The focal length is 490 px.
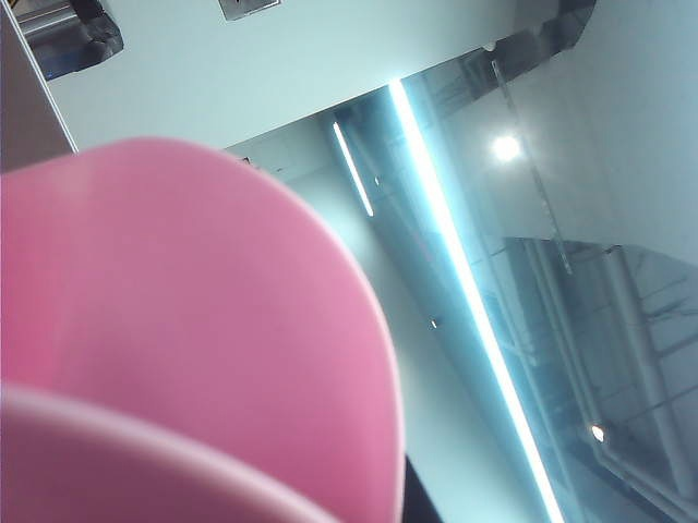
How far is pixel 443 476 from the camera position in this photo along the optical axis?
4441 millimetres

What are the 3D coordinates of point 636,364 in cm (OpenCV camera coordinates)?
(185.6, 69.1, 329.2)

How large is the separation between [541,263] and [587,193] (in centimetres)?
98.9

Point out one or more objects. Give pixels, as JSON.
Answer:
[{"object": "watering can", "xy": [187, 328]}]

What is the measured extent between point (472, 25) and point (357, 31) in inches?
22.95

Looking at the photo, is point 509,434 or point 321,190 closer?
point 509,434

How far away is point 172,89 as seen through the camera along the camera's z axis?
2052 mm

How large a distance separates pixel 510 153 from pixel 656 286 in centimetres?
119.0

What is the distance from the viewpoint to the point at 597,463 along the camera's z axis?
13.515ft

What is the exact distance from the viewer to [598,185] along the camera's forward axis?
2576 mm

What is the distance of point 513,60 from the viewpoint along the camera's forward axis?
9.250 feet

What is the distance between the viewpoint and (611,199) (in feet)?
8.30

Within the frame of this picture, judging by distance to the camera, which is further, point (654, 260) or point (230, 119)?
point (654, 260)

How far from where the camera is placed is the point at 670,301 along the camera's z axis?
116.75 inches

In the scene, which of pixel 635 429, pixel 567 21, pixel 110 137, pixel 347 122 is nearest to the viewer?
pixel 110 137

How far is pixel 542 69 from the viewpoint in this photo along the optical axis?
8.638ft

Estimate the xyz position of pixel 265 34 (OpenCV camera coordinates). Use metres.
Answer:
(-0.369, -0.930, 2.052)

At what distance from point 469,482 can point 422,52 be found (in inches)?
143.63
